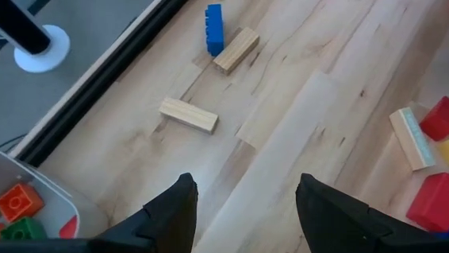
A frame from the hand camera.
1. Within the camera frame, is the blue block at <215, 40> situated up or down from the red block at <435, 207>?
Up
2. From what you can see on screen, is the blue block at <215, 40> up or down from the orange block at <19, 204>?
Up
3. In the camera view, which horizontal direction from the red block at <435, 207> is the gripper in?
Left
